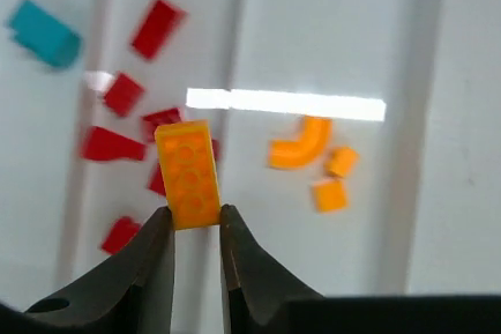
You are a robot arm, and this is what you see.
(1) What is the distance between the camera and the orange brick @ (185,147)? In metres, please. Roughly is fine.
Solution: 0.14
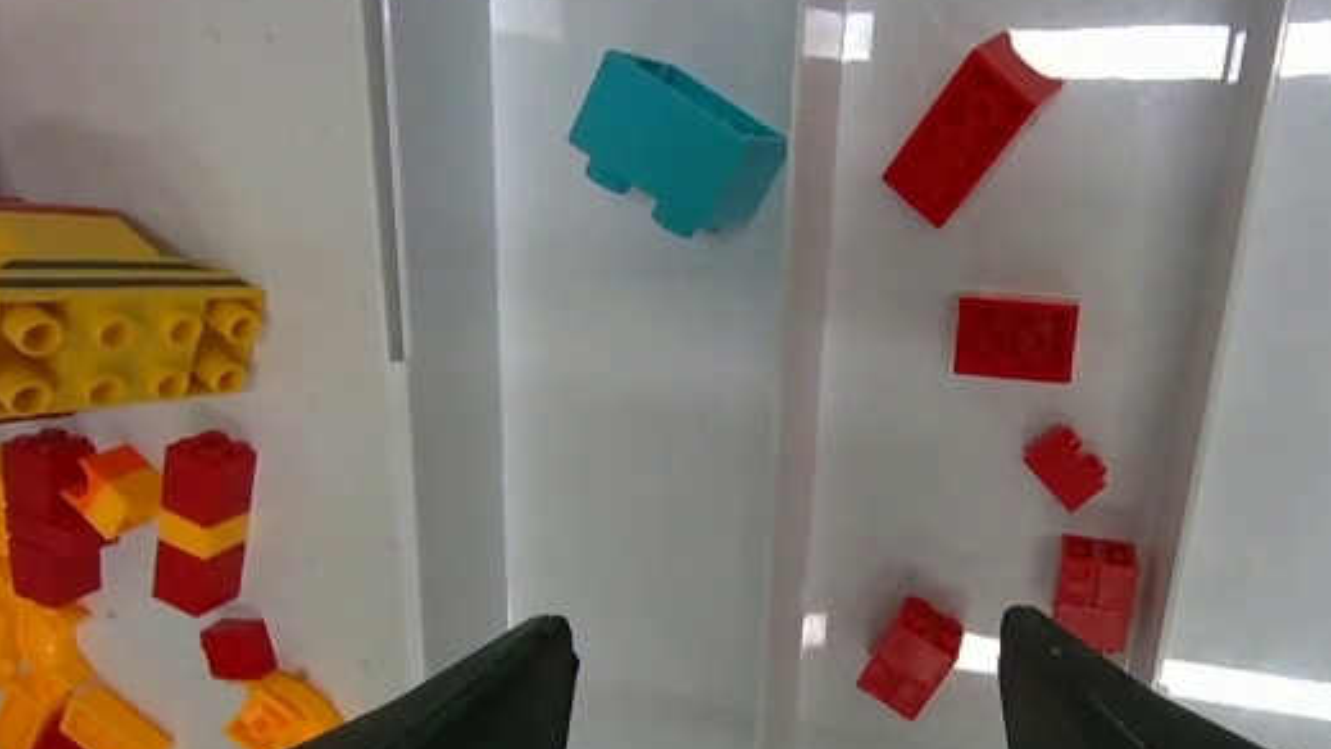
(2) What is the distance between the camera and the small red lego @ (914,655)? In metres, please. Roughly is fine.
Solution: 0.23
